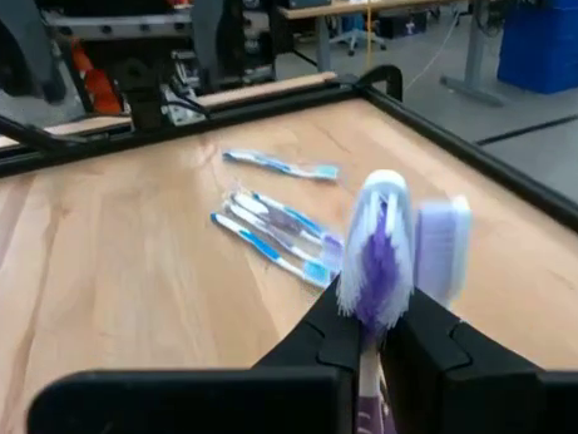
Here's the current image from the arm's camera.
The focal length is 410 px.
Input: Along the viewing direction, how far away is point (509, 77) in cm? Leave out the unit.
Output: 310.9
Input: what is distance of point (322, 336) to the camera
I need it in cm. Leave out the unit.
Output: 6.7
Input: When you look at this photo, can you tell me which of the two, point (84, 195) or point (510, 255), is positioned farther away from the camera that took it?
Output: point (84, 195)
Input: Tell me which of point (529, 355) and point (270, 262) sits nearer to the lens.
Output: point (529, 355)
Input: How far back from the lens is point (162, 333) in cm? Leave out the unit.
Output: 33.9
